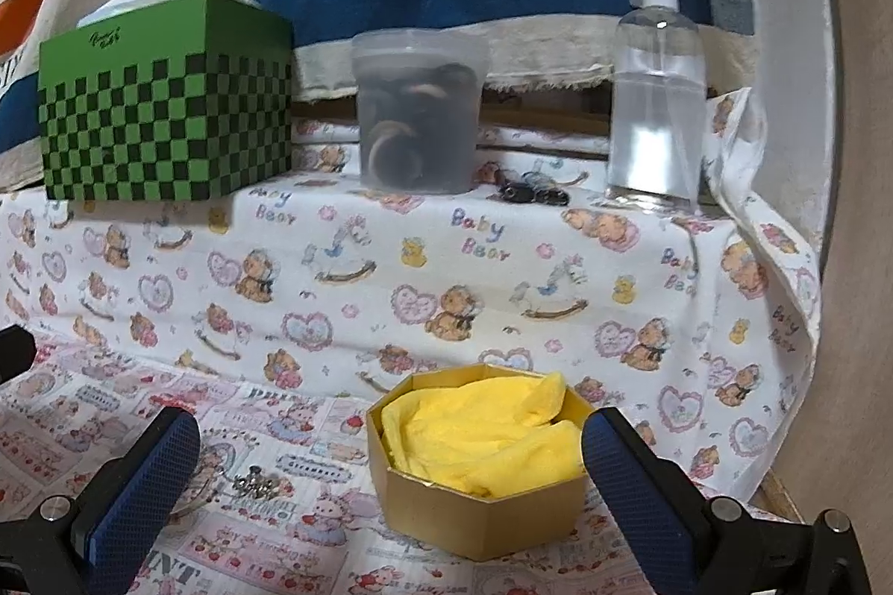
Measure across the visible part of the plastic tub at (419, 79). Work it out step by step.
Real size ≈ 7.9 cm
Edge pixels: (357, 111), (478, 111)
Apparent size = 478 − 357 = 121 px
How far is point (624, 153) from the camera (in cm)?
28.8
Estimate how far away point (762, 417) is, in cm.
25.1
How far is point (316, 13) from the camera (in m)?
0.32
